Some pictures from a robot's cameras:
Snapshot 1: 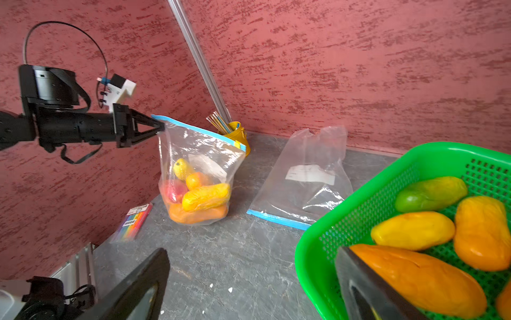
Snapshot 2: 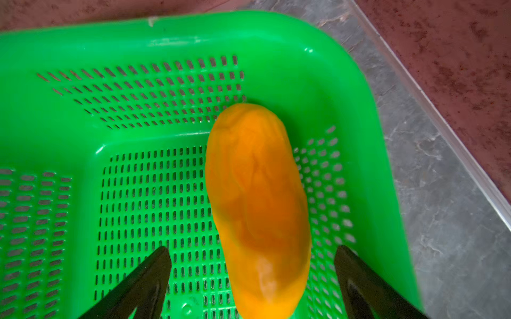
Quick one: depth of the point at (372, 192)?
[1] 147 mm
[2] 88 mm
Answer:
2
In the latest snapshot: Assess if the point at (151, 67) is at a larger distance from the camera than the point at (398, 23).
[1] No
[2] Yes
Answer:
1
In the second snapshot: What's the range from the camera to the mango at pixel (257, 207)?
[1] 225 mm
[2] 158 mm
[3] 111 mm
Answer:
3
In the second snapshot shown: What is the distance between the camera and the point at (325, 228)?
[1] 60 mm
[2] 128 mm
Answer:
2
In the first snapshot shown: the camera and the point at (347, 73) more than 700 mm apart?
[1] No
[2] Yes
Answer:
1
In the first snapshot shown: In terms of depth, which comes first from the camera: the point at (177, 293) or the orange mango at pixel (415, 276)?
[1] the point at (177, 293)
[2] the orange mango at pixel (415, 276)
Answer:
2
